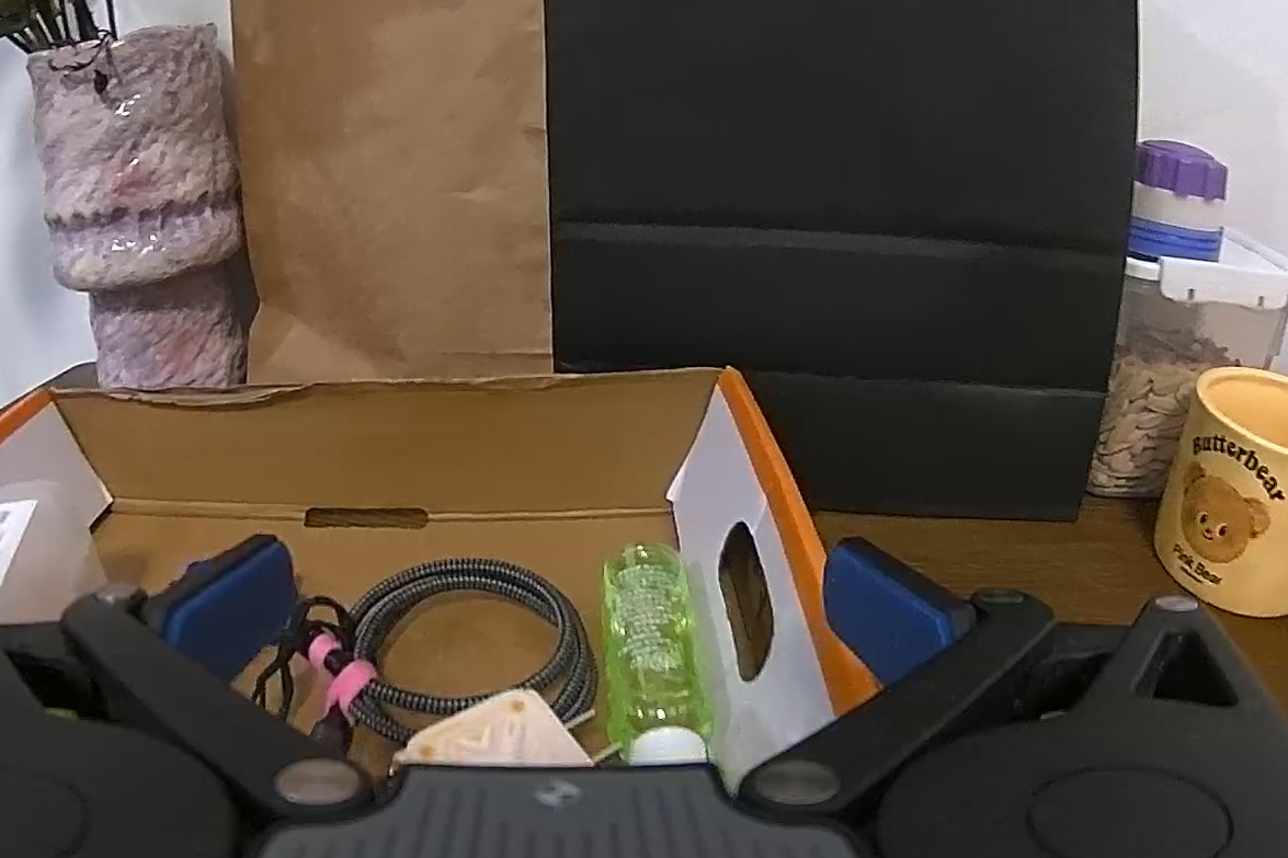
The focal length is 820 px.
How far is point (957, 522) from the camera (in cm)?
33.8
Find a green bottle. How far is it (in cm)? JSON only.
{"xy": [653, 645], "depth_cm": 24.0}
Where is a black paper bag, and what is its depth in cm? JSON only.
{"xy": [834, 130], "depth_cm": 30.8}
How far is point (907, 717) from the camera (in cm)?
6.4
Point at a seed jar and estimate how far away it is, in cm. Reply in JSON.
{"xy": [1185, 328], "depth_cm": 29.4}
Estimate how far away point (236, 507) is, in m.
0.368
